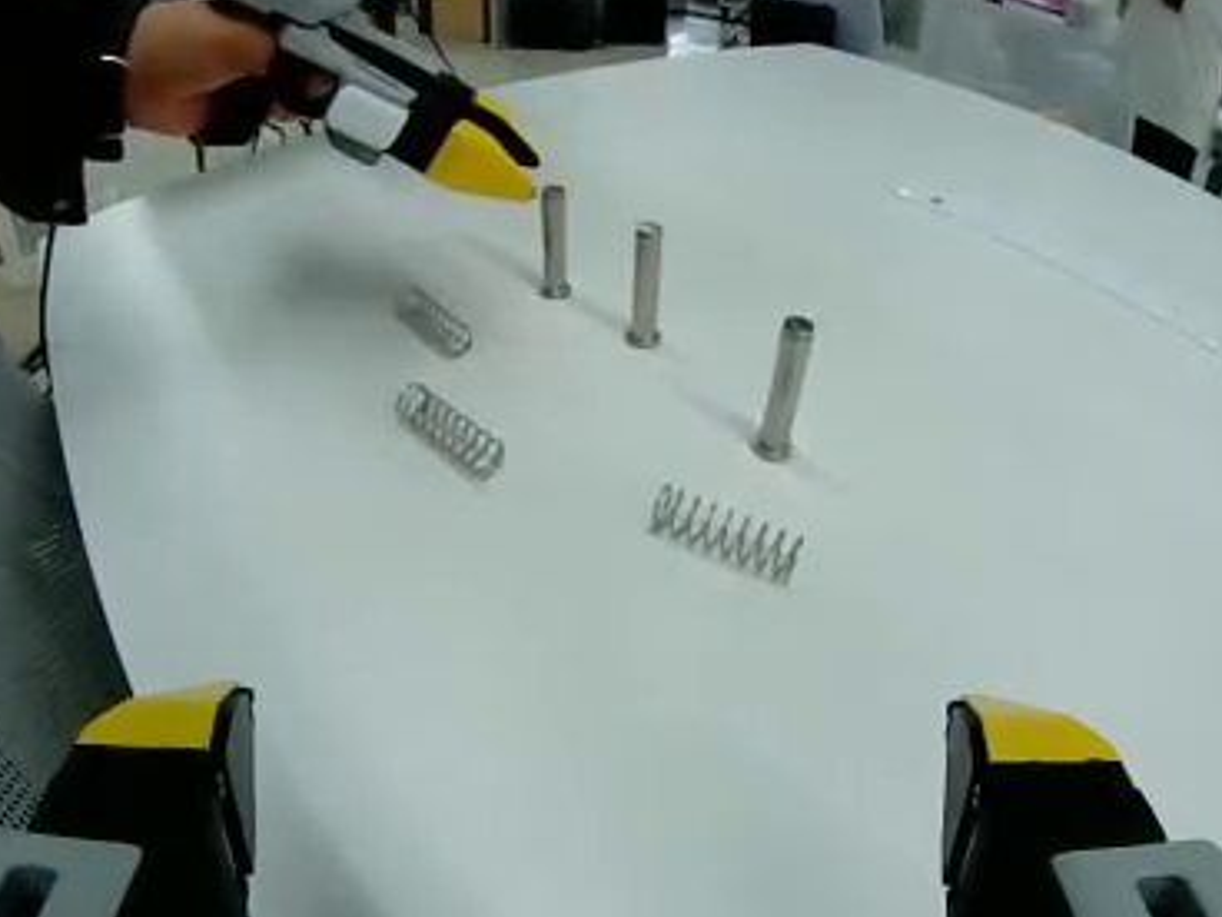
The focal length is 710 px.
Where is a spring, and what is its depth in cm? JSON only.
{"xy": [745, 543], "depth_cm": 23.2}
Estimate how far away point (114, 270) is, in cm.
40.9
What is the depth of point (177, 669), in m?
0.187
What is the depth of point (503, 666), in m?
0.197
